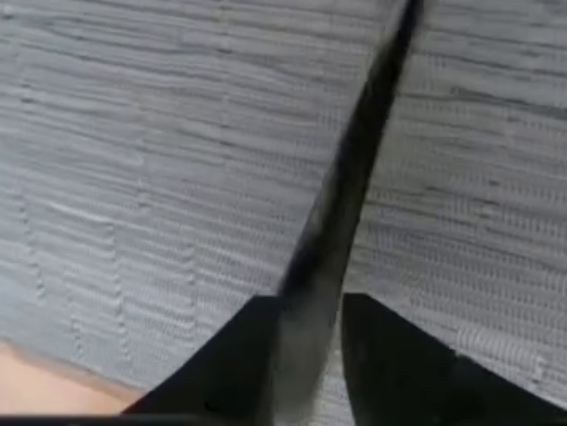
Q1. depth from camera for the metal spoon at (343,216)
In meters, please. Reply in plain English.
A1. From the viewpoint of this photo, the metal spoon at (343,216) is 0.107 m away.

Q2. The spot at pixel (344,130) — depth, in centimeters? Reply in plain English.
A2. The spot at pixel (344,130) has a depth from the camera of 9.9 cm.

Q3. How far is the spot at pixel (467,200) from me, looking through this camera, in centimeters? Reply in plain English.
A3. The spot at pixel (467,200) is at a depth of 9.8 cm.

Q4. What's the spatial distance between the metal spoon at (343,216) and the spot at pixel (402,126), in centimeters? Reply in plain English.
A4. The metal spoon at (343,216) and the spot at pixel (402,126) are 2.2 cm apart.

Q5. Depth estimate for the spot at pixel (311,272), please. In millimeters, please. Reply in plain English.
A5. The spot at pixel (311,272) sits 117 mm from the camera.

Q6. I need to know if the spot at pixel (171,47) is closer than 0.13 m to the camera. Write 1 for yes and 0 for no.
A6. 1

